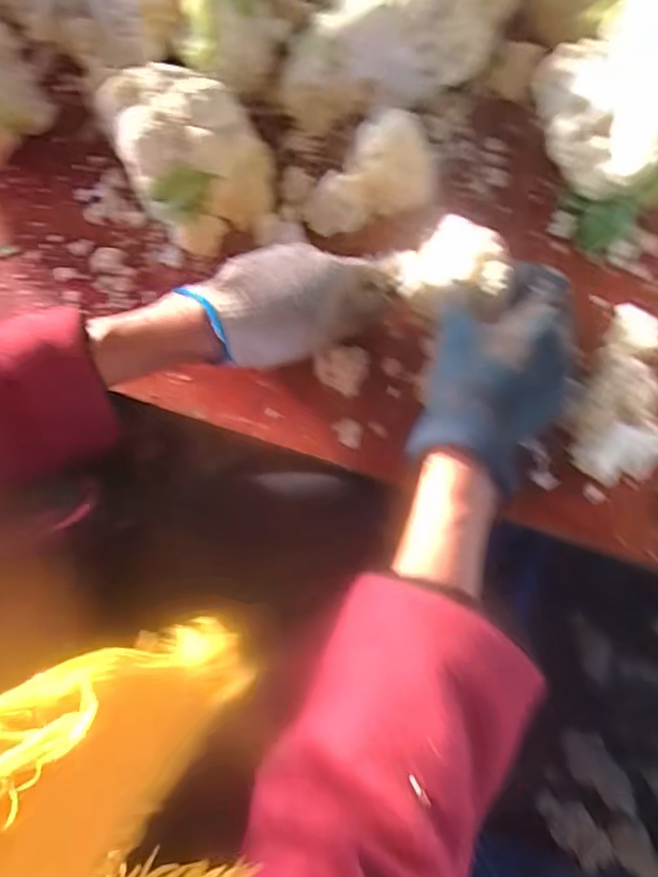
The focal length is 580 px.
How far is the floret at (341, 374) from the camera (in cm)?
42.0
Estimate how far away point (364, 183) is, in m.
0.429
